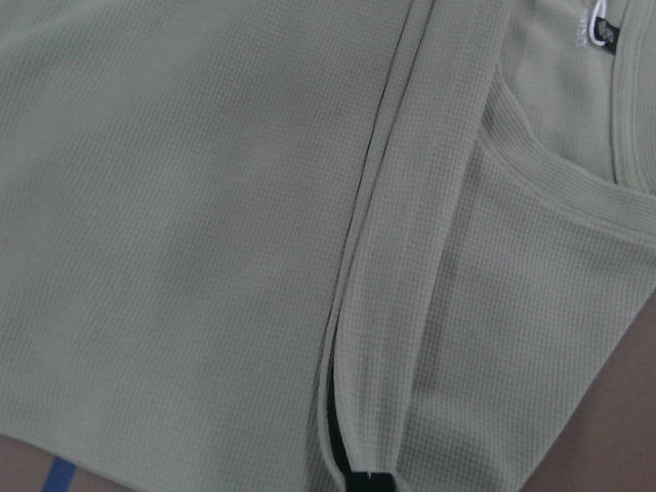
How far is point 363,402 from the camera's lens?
18.0 cm

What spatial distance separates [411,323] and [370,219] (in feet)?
0.149

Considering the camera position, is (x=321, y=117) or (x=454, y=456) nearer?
(x=454, y=456)

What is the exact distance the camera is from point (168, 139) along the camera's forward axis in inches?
7.96

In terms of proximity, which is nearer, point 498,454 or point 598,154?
point 498,454

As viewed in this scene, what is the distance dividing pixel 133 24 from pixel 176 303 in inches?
5.07

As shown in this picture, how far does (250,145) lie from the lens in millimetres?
208

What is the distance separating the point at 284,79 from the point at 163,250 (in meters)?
0.091

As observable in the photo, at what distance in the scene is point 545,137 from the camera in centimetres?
21.2

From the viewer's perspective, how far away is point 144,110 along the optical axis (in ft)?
0.665

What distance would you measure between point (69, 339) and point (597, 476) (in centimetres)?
21.9

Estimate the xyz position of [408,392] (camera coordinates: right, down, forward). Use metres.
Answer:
(0.031, 0.057, 0.184)

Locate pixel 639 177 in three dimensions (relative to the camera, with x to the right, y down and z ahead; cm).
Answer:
(13.9, -3.0, 21.1)

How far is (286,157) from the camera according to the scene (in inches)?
8.19

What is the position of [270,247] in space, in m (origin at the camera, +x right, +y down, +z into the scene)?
(-0.025, 0.001, 0.201)

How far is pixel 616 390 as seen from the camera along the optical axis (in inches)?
7.73

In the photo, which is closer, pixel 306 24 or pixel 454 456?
pixel 454 456

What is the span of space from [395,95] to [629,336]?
0.473 ft

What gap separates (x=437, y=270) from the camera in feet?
0.637

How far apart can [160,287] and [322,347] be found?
71 millimetres

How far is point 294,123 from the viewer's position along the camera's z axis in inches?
8.29
